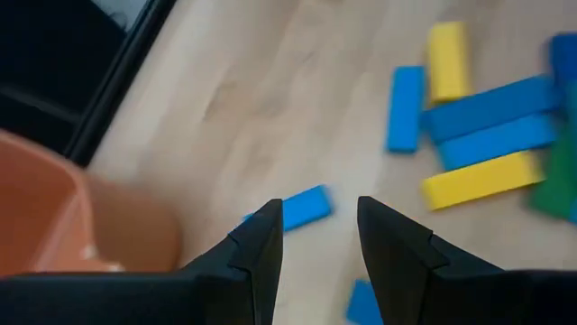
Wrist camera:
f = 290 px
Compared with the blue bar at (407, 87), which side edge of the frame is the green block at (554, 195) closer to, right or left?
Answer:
right
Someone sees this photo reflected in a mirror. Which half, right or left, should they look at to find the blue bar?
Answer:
left
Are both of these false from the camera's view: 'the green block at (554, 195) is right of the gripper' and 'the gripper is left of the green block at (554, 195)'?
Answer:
no
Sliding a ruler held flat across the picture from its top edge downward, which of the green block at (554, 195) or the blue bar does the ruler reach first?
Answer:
the blue bar
